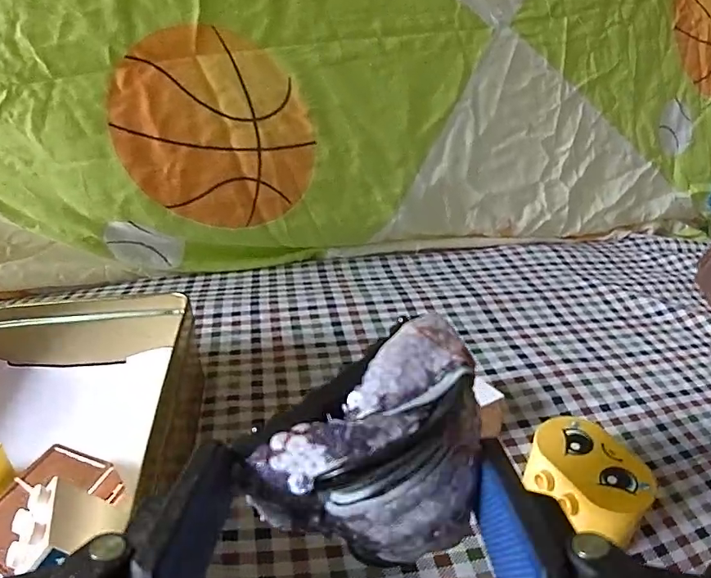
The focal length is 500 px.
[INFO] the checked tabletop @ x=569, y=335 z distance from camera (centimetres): 32.8
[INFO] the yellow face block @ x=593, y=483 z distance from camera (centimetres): 16.7
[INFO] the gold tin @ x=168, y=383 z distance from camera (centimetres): 20.0
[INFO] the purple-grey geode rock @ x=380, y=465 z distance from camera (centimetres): 9.8
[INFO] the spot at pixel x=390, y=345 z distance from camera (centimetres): 12.5
